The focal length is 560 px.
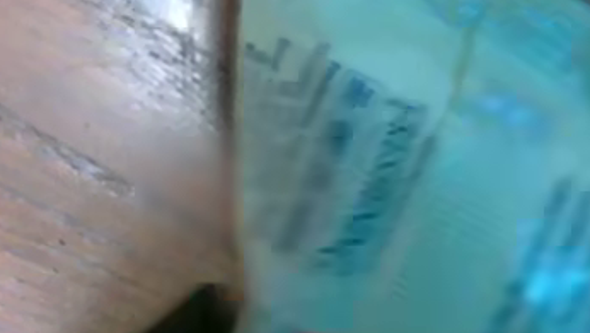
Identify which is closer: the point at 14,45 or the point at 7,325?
the point at 14,45

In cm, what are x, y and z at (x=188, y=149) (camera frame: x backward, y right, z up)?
(-9.8, -1.8, 0.3)

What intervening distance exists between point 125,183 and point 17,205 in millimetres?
22

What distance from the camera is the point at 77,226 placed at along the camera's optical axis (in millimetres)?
111

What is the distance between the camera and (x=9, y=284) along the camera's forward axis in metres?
0.122

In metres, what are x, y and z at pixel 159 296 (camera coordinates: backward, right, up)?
(-0.120, -0.027, -0.026)

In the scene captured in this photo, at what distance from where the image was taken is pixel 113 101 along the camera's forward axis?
0.094 m

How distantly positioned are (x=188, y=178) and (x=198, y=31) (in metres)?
0.028

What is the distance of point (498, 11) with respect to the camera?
0.224 feet

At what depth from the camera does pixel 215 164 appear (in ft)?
0.325

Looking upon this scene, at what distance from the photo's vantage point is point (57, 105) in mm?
96

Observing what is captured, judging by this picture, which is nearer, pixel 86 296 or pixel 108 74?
pixel 108 74

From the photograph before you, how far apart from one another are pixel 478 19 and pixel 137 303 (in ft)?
0.296

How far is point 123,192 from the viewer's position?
0.105 meters

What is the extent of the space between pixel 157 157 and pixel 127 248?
2.3cm

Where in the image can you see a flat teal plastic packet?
[491, 202]

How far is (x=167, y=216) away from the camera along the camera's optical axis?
10.7cm
